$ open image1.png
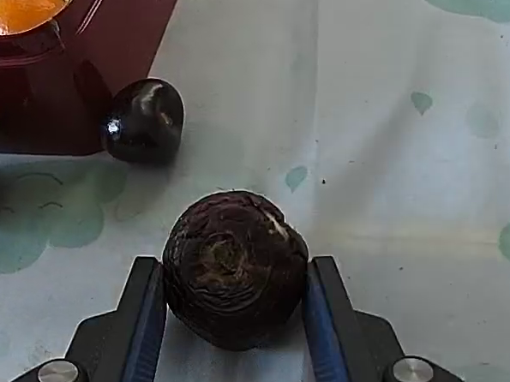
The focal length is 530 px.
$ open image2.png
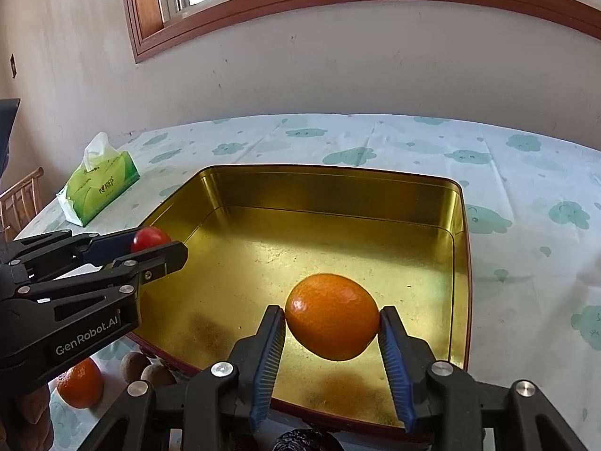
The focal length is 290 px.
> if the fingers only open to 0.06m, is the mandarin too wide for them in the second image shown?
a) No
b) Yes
a
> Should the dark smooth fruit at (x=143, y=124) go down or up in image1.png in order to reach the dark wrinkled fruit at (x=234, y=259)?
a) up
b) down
b
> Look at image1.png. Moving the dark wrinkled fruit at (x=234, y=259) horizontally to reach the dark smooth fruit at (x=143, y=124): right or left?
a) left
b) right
a
